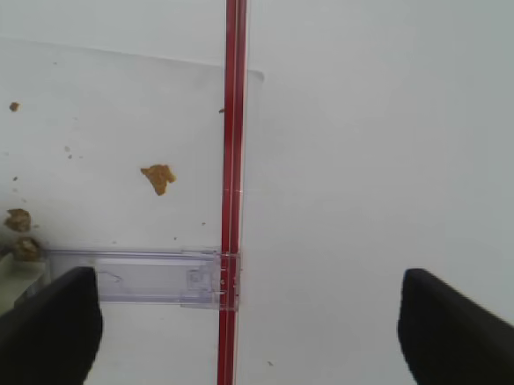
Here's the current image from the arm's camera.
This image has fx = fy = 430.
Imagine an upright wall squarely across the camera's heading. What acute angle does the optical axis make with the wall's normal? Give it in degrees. ~71 deg
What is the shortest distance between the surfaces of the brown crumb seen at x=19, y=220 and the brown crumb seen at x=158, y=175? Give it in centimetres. ~7.2 cm
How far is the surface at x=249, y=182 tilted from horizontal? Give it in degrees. ~0 deg
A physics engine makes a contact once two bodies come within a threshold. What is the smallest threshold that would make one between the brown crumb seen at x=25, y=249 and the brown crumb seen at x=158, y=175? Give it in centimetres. ~7.6 cm
